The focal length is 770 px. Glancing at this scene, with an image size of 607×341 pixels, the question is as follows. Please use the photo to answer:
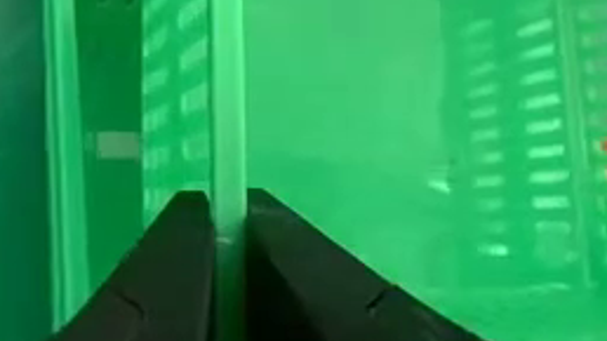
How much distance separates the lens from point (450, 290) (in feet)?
0.653

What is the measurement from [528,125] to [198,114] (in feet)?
0.418

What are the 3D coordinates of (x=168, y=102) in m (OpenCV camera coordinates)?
(-0.022, -0.011, 0.122)

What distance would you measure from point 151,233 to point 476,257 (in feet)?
0.428

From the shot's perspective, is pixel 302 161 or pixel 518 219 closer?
pixel 302 161

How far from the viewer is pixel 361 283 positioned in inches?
3.10

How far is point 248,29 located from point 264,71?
0.035 feet

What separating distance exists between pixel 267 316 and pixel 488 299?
12.7cm

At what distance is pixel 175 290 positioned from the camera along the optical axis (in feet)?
0.241

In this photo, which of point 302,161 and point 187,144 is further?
point 302,161

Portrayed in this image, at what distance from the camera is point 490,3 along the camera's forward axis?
0.207 meters

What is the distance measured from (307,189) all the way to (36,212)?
0.076m

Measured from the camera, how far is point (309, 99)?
0.586 ft

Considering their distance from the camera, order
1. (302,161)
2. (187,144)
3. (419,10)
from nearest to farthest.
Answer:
(187,144)
(302,161)
(419,10)

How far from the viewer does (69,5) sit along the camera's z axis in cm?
15.1

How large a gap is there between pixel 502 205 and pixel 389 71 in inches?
1.80

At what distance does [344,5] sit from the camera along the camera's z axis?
7.27 inches

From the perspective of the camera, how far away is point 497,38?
0.684 ft

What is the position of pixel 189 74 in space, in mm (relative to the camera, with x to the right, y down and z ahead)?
(-17, -14, 110)

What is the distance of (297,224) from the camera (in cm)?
9.4

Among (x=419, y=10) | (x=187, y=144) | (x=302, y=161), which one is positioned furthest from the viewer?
(x=419, y=10)

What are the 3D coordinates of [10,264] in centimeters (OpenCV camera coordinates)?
(-7.6, 2.5, 19.2)
